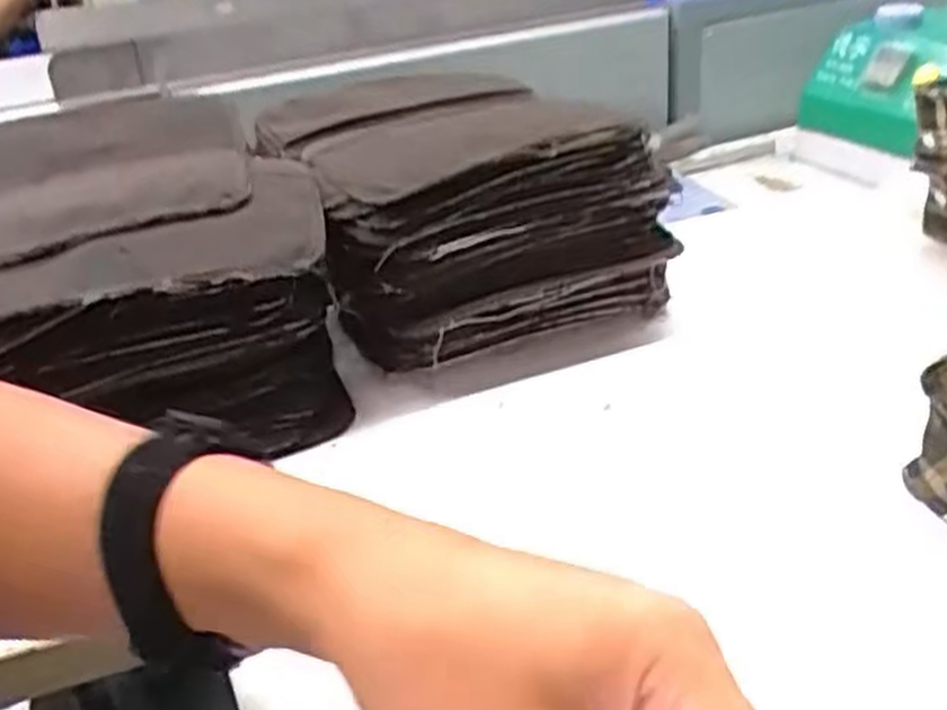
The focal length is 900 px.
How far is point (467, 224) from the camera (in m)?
0.546
